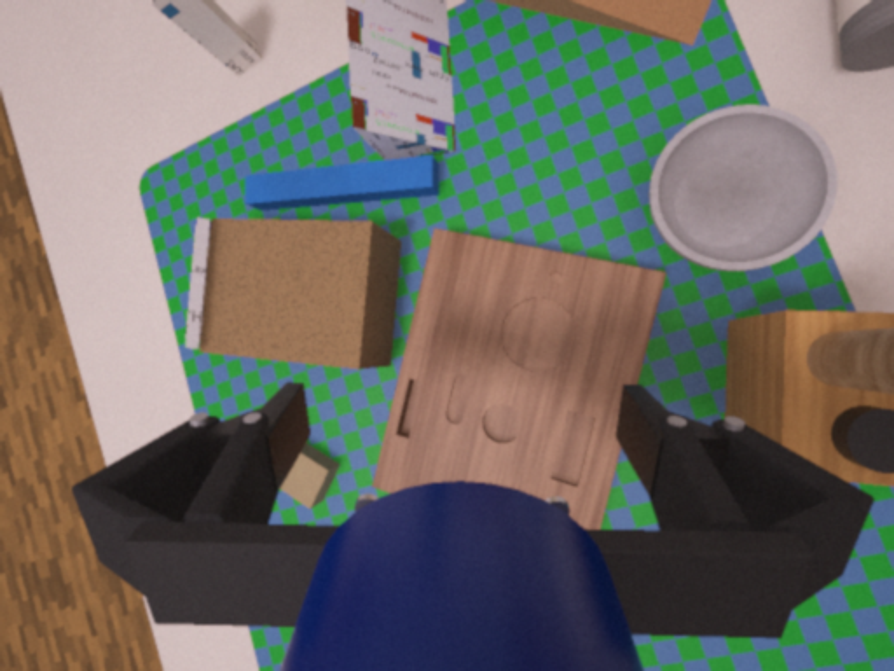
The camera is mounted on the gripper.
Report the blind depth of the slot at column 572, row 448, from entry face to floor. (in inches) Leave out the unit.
0.2
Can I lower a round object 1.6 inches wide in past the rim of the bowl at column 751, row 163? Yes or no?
Yes
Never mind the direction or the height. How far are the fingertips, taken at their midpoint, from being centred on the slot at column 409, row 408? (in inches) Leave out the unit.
2.4
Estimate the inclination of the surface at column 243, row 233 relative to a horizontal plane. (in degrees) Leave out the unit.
0
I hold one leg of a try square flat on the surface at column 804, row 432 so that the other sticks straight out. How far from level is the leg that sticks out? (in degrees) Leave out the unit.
90
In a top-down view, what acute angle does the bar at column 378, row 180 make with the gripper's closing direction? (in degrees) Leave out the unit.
0
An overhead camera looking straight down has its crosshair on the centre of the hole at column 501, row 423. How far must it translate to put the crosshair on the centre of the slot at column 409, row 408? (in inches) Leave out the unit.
2.2
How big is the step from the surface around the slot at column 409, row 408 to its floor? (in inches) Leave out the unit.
0.4
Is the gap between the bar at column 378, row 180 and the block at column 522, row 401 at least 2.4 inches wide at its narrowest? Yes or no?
No
